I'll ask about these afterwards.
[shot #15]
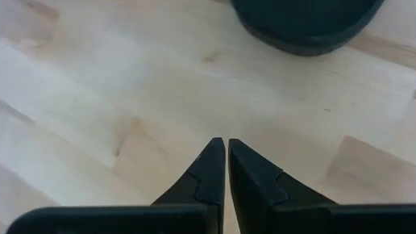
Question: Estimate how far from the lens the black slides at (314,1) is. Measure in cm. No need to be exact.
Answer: approx. 14 centimetres

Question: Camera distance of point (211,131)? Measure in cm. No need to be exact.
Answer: approx. 16 centimetres

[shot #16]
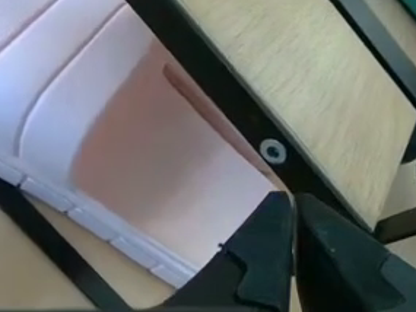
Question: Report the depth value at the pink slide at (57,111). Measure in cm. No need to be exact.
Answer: approx. 20 centimetres

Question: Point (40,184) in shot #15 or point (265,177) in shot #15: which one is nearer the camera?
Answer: point (265,177) in shot #15

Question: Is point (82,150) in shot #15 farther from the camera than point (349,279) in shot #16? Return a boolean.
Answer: true

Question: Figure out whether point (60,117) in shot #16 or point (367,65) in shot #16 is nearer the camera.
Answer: point (367,65) in shot #16

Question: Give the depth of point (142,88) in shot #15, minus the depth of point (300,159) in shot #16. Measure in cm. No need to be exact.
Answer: 5 centimetres

